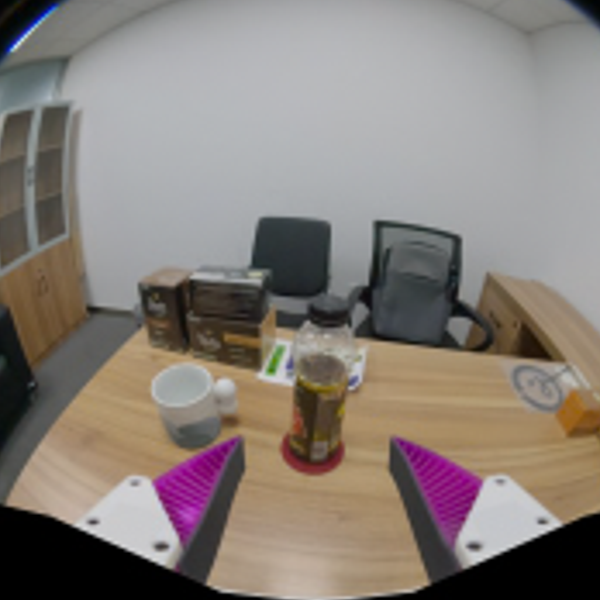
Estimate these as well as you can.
the red coaster depth value	1.2 feet
point (136, 256) camera distance	6.4 feet
3D dist point (532, 336) to point (263, 205)	5.0 feet
